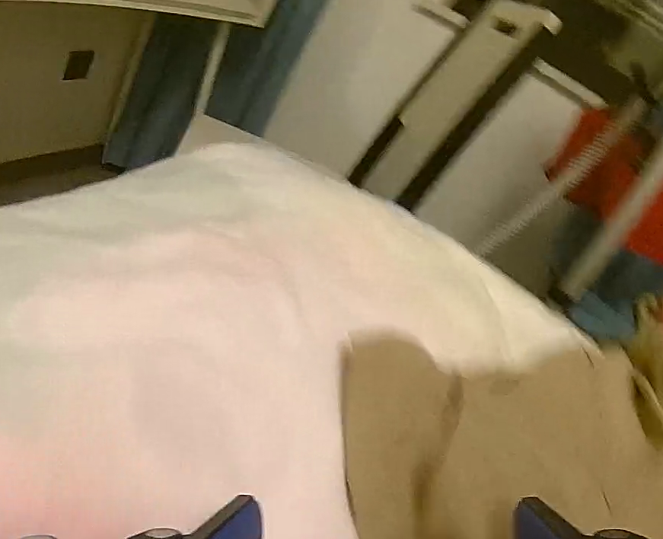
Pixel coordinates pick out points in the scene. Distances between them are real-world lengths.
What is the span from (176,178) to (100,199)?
6.7 centimetres

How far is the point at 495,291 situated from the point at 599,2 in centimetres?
149.9

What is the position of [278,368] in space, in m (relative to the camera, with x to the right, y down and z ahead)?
(-0.023, 0.043, 0.246)

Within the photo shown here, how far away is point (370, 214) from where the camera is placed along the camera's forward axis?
421mm

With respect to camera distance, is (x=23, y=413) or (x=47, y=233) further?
(x=47, y=233)

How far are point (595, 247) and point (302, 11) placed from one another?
1.20 m

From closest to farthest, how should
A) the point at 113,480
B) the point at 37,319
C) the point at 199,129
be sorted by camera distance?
the point at 113,480 → the point at 37,319 → the point at 199,129

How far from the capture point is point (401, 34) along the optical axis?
162.8 centimetres

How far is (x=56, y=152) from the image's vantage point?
1759 millimetres

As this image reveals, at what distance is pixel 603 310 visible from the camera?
3.834ft

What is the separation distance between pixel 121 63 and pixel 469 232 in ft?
4.23

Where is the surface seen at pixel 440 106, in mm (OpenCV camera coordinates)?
(222, -354, 1158)

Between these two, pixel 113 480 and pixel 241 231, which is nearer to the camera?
pixel 113 480

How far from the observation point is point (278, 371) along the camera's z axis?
24.4cm

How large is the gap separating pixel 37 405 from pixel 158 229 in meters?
0.14

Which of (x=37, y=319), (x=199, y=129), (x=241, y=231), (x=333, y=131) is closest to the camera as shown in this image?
(x=37, y=319)

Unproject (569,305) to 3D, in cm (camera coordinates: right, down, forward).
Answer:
(43.2, 5.7, 96.2)

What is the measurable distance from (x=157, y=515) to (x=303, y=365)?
10.7 centimetres

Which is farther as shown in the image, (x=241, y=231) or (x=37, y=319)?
(x=241, y=231)

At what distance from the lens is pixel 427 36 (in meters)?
1.60

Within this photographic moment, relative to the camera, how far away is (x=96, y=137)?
186.1 centimetres

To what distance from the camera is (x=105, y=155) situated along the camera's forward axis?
1.87 meters

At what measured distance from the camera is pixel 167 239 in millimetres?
295
